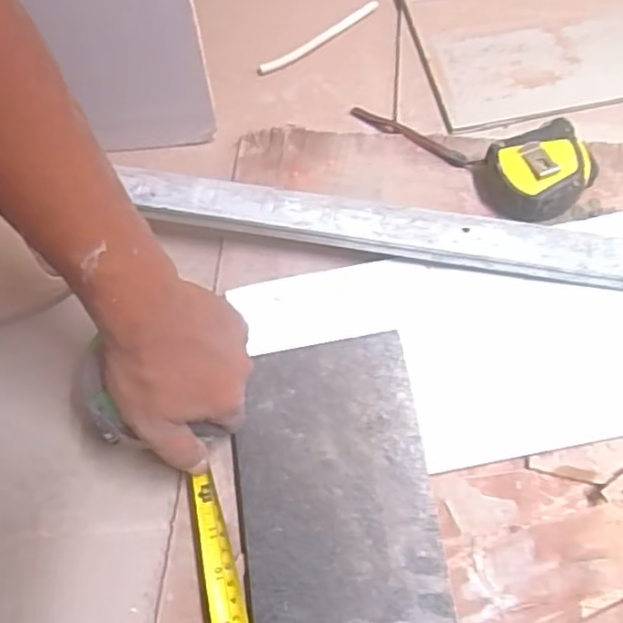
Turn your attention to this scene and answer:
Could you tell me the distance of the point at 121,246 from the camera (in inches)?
13.03

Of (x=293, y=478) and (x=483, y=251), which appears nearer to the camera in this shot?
(x=293, y=478)

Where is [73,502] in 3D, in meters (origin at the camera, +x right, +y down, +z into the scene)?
(-0.167, 0.134, 0.458)

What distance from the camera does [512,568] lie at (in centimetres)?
41.7

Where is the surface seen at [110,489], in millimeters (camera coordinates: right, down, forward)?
(-142, 125, 461)

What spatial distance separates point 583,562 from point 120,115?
48.6 centimetres

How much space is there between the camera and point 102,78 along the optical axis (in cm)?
52.7

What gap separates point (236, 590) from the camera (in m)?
0.405

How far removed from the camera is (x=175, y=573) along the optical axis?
0.428m

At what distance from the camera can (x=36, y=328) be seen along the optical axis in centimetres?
50.9

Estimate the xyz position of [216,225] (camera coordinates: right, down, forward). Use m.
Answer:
(-0.073, -0.066, 0.503)

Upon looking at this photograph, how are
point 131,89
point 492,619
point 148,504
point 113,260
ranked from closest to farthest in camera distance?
point 113,260
point 492,619
point 148,504
point 131,89

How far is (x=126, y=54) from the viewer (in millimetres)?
512

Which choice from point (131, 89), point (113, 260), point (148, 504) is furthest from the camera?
point (131, 89)

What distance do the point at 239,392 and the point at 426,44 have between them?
0.390m

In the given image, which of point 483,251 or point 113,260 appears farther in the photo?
point 483,251

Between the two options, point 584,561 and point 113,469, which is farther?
point 113,469

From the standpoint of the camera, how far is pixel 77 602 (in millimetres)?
430

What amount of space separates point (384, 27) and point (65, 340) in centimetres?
41.4

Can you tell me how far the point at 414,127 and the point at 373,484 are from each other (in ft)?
1.043

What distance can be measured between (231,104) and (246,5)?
0.127 metres

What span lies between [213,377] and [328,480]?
0.353ft

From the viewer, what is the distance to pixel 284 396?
0.456 meters
